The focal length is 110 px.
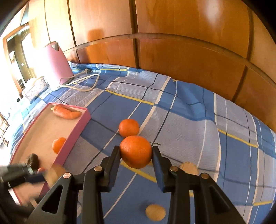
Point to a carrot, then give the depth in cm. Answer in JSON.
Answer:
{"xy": [66, 112], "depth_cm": 24.0}

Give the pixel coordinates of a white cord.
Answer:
(84,90)

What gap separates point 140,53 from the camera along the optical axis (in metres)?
0.338

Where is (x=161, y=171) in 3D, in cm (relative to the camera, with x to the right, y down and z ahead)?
(2.1, 4.1, 7.7)

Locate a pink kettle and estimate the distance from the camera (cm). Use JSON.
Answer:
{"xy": [57, 63], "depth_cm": 33.6}

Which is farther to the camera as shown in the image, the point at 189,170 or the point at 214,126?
the point at 214,126

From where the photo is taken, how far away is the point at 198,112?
22.0 centimetres

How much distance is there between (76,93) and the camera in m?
0.337

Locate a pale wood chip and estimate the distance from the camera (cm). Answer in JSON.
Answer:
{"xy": [189, 168], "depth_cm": 13.4}

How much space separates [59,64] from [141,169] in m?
0.527

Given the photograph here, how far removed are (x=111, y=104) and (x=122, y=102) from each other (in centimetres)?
2.9

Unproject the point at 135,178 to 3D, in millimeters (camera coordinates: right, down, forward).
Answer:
(-1, 95, 154)

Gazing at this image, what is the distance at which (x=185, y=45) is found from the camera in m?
0.236

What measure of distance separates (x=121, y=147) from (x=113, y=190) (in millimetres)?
88

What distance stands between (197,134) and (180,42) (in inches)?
10.70

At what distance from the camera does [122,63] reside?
39.5cm

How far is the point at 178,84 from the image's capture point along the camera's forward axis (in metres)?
0.302

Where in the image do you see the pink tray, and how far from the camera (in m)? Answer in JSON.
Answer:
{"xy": [72, 138], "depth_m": 0.191}

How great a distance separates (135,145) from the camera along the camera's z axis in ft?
0.360

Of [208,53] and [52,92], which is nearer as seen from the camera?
[208,53]

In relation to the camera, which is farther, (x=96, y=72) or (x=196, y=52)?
(x=96, y=72)

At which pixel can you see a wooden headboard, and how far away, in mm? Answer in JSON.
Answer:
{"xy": [172, 43], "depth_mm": 252}

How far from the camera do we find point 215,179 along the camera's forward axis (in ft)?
0.380
